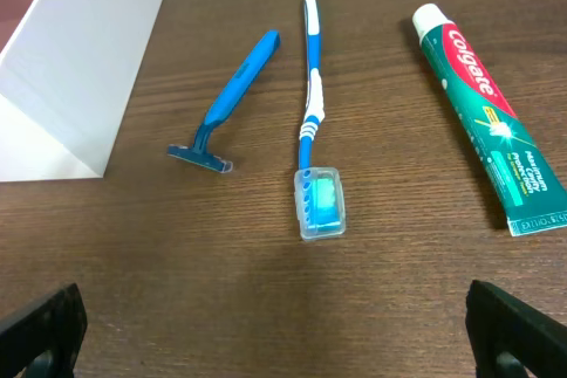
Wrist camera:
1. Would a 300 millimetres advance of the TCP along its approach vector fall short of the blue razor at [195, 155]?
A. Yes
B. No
B
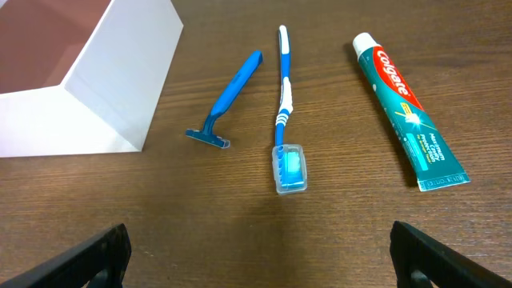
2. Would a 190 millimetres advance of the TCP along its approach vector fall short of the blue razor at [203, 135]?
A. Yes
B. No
B
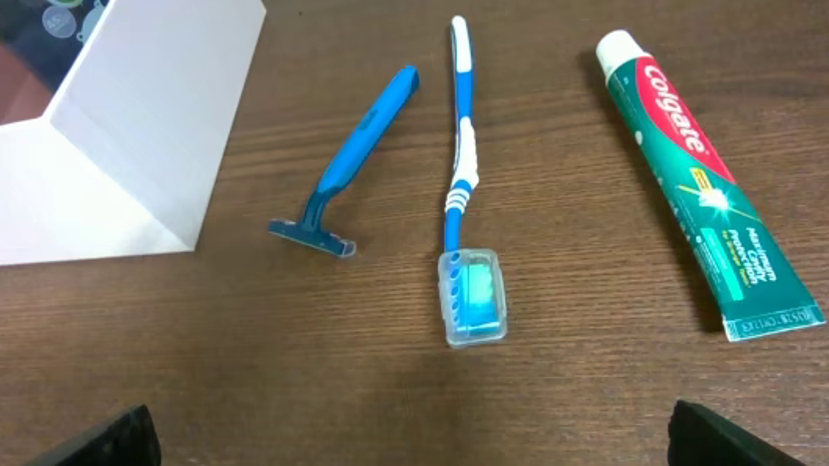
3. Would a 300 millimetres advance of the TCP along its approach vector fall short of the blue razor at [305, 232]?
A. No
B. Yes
A
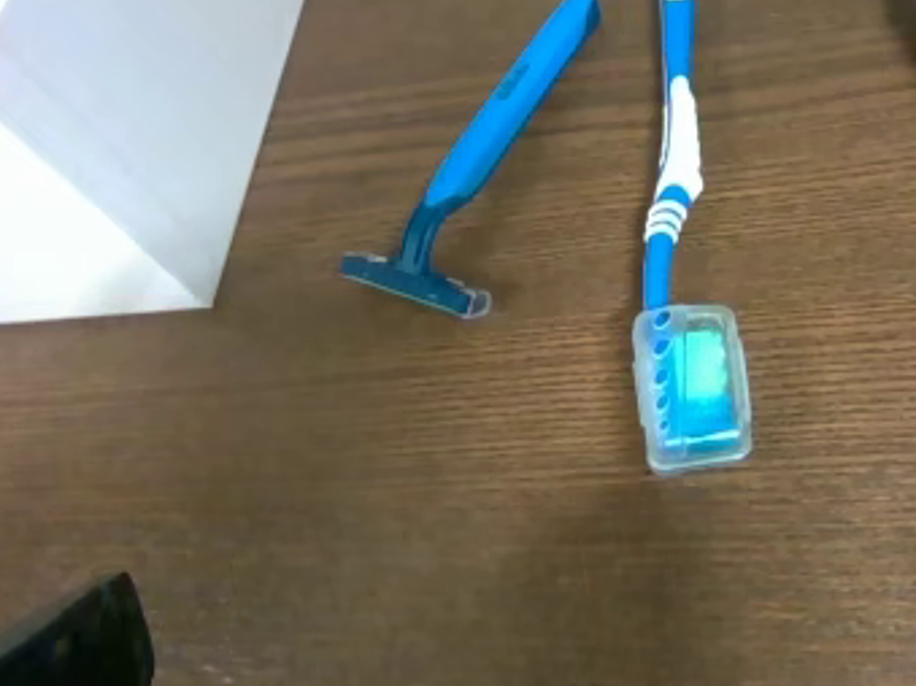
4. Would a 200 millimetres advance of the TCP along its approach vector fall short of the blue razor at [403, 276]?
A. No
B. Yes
A
